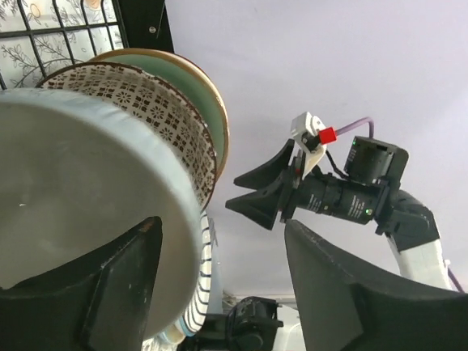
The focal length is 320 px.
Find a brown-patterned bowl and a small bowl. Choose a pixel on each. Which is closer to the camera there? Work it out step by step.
Brown-patterned bowl: pixel (144, 95), depth ≈ 17.1 cm
Small bowl: pixel (165, 65), depth ≈ 20.3 cm
Depths: 17.1 < 20.3
Closer to the camera: brown-patterned bowl
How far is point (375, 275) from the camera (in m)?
0.081
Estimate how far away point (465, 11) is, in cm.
51.9
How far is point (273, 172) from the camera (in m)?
0.500
